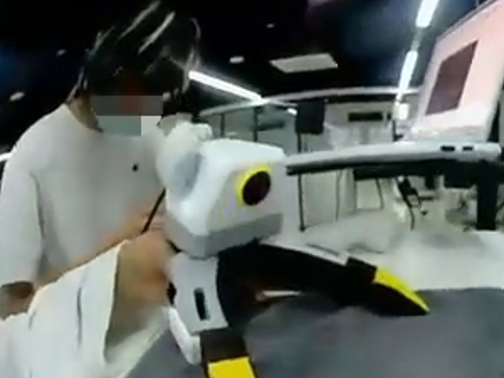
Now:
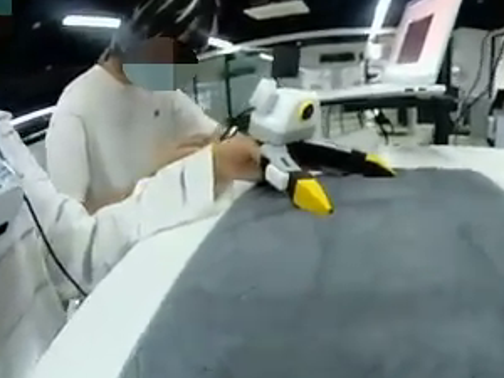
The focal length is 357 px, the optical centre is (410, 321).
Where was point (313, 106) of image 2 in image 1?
[270, 177]
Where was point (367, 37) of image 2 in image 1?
[394, 97]
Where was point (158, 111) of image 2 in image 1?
[138, 165]
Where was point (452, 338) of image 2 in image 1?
out of view
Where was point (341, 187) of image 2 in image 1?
[322, 343]
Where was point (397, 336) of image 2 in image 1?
out of view
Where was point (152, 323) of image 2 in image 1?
out of view
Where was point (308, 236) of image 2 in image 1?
out of view
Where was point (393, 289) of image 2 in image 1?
out of view
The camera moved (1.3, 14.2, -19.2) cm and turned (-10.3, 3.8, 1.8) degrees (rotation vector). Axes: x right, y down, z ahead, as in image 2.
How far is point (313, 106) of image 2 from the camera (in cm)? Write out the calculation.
Match in image 1: (270, 177)
Lens distortion: too large to triangulate
Depth by eye ≈ 36.6 cm
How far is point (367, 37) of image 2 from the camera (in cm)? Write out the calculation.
Match in image 1: (394, 97)
Lens distortion: too large to triangulate
Depth by eye ≈ 501.3 cm
